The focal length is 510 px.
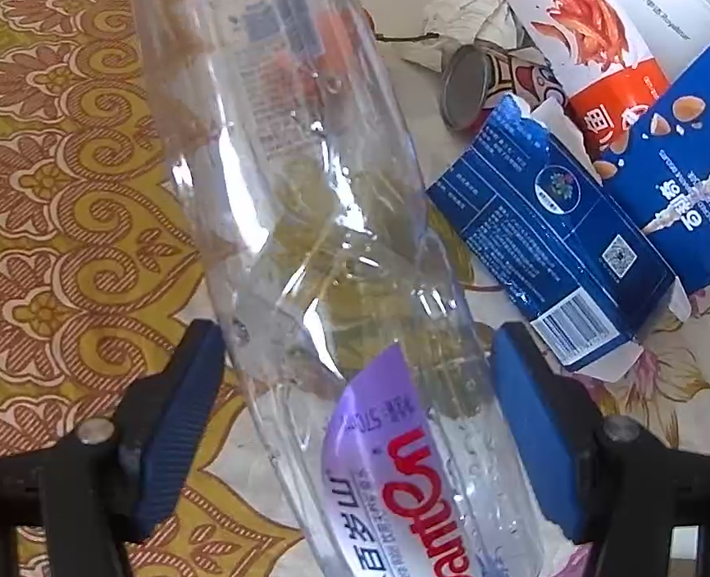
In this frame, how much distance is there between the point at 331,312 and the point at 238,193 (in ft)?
0.099

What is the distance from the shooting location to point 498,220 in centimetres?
22.8

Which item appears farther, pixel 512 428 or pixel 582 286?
pixel 582 286

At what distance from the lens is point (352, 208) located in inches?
3.95

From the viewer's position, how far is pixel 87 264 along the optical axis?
0.182 metres

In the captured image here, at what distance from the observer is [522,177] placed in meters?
0.211

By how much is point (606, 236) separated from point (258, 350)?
0.173 metres

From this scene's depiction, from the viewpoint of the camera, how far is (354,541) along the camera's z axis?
10.4 centimetres

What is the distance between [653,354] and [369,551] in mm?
251

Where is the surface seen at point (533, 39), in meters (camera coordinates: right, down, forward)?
(0.108, -0.145, 0.261)

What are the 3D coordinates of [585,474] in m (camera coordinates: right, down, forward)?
(0.037, 0.032, 0.072)

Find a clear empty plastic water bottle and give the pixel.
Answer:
(313,197)

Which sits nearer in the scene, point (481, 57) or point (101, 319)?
point (101, 319)

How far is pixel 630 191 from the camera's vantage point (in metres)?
0.226

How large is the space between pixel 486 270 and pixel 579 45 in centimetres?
13.2

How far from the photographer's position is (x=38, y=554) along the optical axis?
137mm

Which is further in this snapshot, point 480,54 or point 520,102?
point 480,54

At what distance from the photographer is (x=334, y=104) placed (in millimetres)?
99
